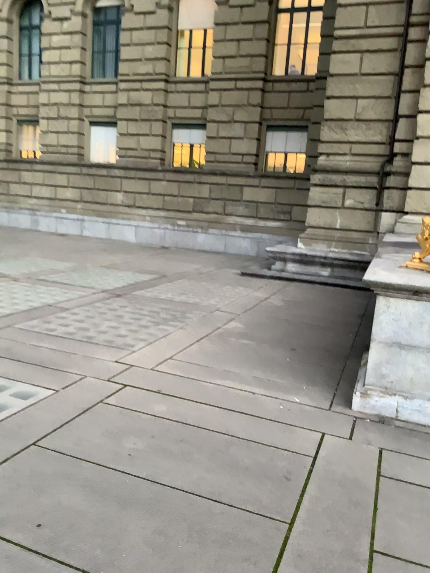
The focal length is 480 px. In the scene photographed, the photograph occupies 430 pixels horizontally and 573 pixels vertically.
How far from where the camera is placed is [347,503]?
105 inches

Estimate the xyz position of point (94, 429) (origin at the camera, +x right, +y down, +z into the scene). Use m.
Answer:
(-0.83, 1.03, 3.29)

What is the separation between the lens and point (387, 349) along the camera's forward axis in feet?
12.9

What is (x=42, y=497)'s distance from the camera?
2.52 metres

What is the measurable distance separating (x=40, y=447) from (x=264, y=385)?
211 centimetres

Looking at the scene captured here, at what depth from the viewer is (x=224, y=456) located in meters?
3.09

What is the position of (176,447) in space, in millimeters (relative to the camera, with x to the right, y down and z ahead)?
(-247, 1110, 3150)

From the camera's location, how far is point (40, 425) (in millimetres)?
3283

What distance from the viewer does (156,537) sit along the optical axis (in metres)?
2.29

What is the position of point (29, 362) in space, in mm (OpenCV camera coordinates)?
(-1721, 767, 4422)

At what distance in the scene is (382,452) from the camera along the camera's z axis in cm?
332

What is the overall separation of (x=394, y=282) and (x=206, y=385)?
1.85 m

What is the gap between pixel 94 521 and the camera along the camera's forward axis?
2.37 meters

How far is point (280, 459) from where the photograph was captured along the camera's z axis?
3.11 m

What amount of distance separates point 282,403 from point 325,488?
123 cm

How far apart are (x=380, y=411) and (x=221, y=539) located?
2069 millimetres
